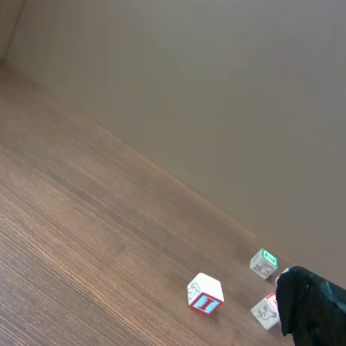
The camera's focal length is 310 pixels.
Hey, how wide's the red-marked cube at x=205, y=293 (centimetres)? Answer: Looks like 4.5 centimetres.
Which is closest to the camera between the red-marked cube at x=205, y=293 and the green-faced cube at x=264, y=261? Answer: It's the red-marked cube.
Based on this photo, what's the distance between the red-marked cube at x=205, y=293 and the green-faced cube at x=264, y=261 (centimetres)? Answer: Around 18.9 centimetres, point to point.
